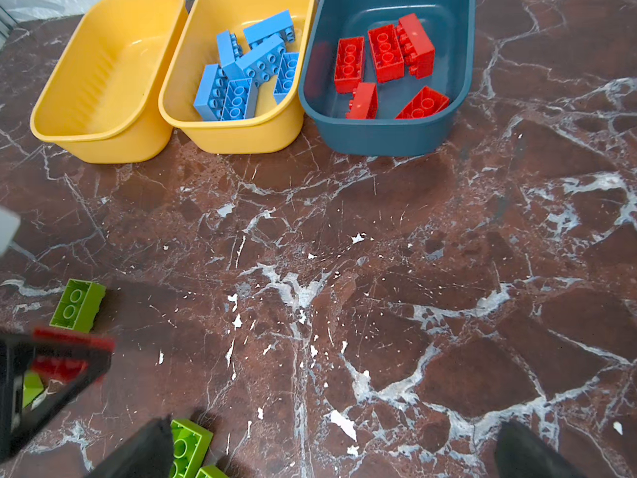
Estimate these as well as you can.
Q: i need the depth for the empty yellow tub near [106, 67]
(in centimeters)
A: About 51.4cm.
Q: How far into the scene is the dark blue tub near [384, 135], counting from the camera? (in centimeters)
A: Looks like 31.8cm.
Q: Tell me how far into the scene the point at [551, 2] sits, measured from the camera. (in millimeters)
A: Roughly 395mm from the viewpoint.
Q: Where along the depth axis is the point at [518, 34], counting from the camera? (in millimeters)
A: Estimated at 388mm.
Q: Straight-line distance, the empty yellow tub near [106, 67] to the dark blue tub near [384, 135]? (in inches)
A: The distance is about 17.9in.
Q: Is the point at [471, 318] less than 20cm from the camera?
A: No.
